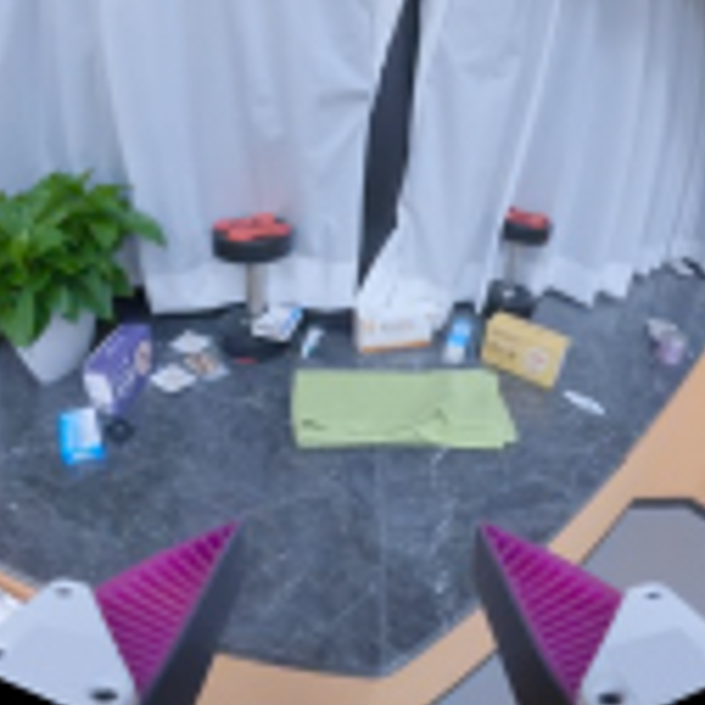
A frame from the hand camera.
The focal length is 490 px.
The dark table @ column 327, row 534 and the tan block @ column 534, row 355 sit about 57.1 cm from each other.
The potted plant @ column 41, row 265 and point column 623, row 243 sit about 144.4 cm from each other.
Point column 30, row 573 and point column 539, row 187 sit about 131.6 cm from each other.
